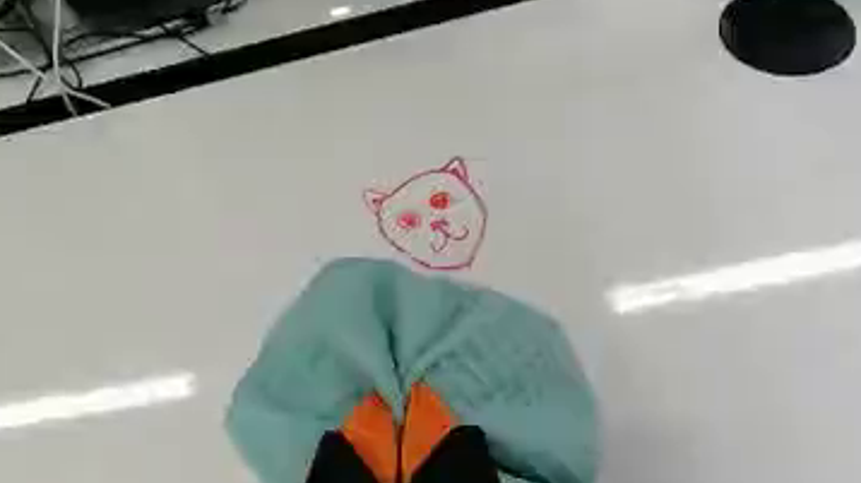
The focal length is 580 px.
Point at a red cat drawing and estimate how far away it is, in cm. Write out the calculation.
Location: (429, 217)
Edges: (387, 239), (484, 204)
Apparent size = √((484 − 387)² + (239 − 204)²) = 103 px
Real size ≈ 7.2 cm
Depth = focal length × real size / apparent size = 580 × 7.2 / 103 = 40.5 cm
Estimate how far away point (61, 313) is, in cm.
41.5
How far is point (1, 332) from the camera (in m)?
0.417
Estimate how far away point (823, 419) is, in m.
0.309
